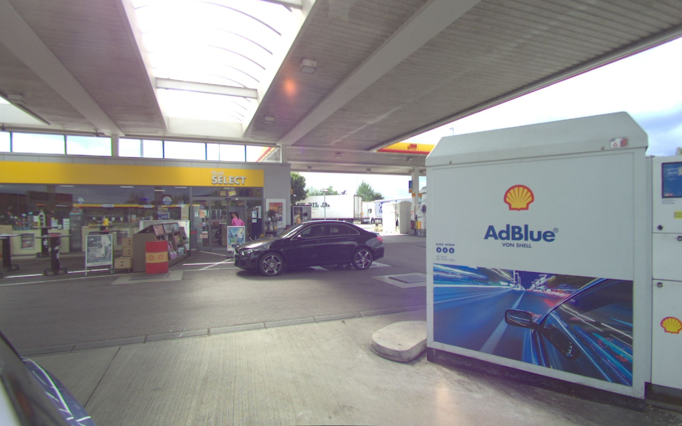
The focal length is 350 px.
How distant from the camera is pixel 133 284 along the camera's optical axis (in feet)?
28.4

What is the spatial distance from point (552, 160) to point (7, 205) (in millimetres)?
22471

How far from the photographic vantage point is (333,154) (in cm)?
2107

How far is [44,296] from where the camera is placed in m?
7.22

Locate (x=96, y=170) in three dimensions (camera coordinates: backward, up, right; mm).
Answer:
(-14434, 1649, -9742)

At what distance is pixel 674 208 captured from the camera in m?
2.64

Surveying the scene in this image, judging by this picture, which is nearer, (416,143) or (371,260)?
(371,260)

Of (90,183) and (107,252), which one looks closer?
(107,252)

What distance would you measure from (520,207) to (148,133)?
15580 millimetres

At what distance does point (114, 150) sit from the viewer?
1479cm

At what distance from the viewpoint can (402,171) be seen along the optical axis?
29.6 metres

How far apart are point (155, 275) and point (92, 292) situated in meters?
2.15

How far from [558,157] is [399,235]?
78.5ft

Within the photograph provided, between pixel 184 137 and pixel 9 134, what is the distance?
20.6 ft

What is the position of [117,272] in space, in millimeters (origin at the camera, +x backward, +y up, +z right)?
(-10333, -1720, -6352)

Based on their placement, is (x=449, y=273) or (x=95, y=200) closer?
(x=449, y=273)

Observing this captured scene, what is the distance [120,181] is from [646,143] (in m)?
16.5

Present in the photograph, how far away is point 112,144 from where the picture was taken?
14757 millimetres

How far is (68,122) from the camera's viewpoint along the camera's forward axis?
42.9 ft

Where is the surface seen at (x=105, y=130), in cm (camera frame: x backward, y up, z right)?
(-1400, 312, -910)

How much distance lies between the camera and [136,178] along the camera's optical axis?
49.1 feet

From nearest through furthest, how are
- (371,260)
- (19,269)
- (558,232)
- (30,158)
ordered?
(558,232), (371,260), (19,269), (30,158)

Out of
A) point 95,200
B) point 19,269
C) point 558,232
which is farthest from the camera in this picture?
point 95,200
